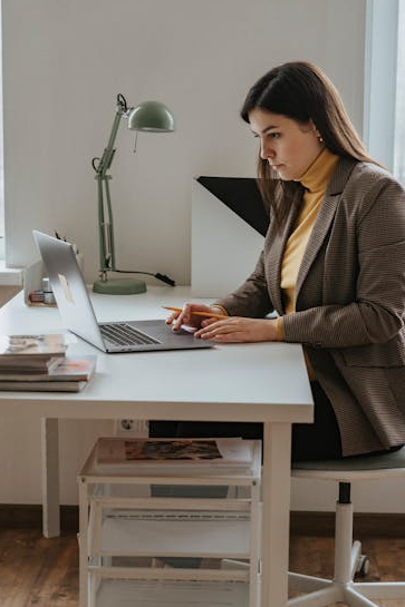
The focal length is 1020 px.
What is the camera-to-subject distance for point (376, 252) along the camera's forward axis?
216 centimetres

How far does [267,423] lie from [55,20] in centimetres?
168

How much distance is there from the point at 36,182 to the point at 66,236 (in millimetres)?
186

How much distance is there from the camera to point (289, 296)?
8.05 feet

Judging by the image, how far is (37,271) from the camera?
109 inches

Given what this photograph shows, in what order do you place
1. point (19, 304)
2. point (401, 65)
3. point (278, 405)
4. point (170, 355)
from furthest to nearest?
point (401, 65), point (19, 304), point (170, 355), point (278, 405)

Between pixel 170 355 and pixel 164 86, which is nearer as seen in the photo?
pixel 170 355

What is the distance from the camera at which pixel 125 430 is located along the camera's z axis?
2.93 meters

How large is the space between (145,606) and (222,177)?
4.50 ft

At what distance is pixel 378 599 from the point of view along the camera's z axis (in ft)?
8.47

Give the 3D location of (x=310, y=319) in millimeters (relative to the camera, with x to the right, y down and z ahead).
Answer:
(235, 34, 2209)

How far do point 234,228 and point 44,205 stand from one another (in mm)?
595

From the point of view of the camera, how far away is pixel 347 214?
223cm

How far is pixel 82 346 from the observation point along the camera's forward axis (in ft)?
6.99

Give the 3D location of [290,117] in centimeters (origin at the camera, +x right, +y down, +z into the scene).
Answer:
(20, -42, 231)

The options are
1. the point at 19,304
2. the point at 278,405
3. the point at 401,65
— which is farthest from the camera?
the point at 401,65

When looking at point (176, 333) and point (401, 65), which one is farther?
point (401, 65)

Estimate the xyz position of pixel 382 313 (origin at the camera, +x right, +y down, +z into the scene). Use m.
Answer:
(0.38, 0.02, 2.14)

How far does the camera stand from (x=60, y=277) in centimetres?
218

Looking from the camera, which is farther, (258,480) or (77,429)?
(77,429)

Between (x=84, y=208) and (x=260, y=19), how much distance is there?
76 centimetres

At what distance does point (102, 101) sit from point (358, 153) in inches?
38.6

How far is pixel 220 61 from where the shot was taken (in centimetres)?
298
